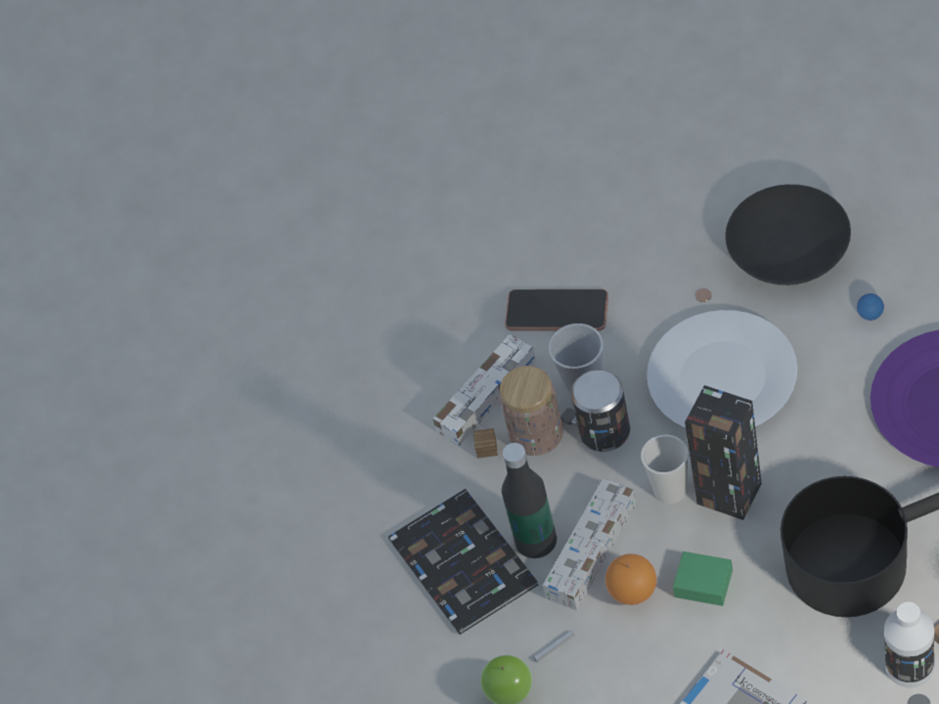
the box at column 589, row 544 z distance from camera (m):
3.6
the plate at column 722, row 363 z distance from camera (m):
3.8
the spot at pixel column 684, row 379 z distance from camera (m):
3.8
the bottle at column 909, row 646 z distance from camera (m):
3.4
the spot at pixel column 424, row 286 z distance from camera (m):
4.0
